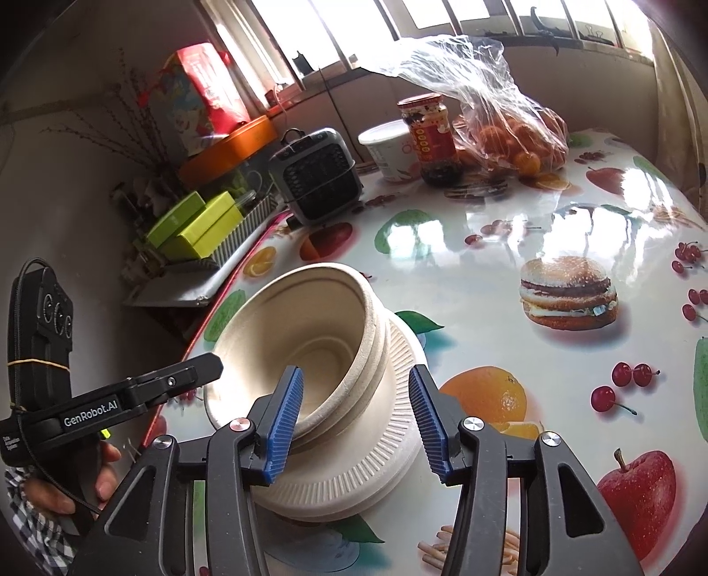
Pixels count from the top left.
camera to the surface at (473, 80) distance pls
283 millimeters
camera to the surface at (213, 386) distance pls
158 millimeters
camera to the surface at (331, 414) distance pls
115 millimeters
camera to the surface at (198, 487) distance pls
185 millimeters
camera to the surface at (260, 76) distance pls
578 millimeters
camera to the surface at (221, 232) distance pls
535 millimeters
